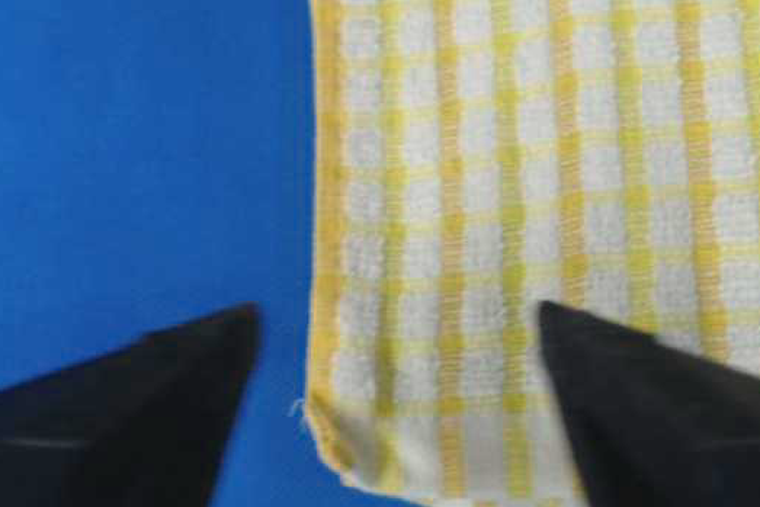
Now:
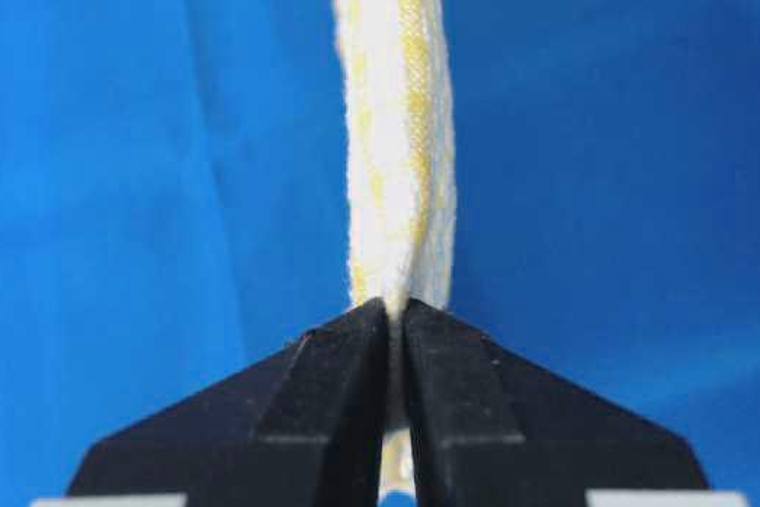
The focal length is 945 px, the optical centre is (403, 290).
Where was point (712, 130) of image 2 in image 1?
out of view
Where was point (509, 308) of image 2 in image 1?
out of view
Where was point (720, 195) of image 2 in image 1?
out of view
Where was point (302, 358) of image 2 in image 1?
on the gripper
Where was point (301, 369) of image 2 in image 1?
on the gripper
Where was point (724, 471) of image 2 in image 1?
out of view
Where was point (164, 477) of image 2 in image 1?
on the gripper
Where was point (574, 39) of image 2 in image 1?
out of view
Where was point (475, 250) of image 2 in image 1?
out of view
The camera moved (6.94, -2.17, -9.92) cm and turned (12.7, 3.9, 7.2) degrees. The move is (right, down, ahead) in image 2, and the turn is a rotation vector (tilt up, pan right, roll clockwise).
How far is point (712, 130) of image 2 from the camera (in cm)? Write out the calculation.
Match in image 1: out of view, so can't triangulate
Depth ≈ 30.4 cm
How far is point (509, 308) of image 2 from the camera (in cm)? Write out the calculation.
Match in image 1: out of view, so can't triangulate
Depth ≈ 29.9 cm
